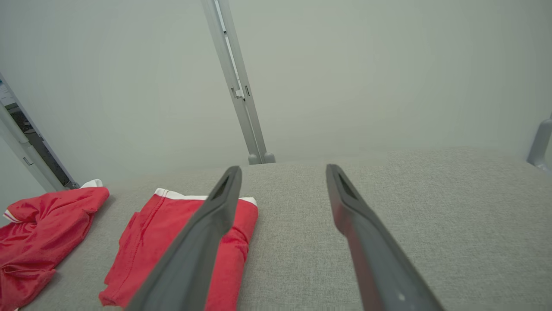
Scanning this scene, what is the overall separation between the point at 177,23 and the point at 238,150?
1.543ft

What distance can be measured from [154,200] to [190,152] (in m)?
0.61

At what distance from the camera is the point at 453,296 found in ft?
0.61

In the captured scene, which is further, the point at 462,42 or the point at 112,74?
the point at 112,74

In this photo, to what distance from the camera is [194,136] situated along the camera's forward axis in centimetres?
84.9

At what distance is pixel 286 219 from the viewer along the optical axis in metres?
0.31

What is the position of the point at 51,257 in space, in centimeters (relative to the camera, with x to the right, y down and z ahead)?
(-35.1, 16.1, 31.4)

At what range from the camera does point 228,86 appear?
2.426ft

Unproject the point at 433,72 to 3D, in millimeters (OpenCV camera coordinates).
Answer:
(458, -239, 610)

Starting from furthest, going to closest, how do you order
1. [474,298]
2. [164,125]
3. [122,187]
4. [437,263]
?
[164,125]
[122,187]
[437,263]
[474,298]

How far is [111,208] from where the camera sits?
45.0 cm

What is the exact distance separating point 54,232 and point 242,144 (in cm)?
57.5

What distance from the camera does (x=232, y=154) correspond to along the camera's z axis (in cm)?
86.6

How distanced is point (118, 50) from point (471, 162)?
1.04 m

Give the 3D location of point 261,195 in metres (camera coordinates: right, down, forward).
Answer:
(-0.025, 0.071, 0.372)

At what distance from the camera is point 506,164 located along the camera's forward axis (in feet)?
1.08

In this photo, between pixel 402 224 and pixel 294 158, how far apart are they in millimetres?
576

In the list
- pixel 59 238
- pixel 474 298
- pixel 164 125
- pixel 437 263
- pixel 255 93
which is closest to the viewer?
pixel 474 298

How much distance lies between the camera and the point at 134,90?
0.80 metres

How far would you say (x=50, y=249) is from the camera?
1.050ft

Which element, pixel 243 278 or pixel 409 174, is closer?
pixel 243 278

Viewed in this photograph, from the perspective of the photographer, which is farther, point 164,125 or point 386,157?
point 164,125

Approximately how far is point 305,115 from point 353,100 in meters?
0.16
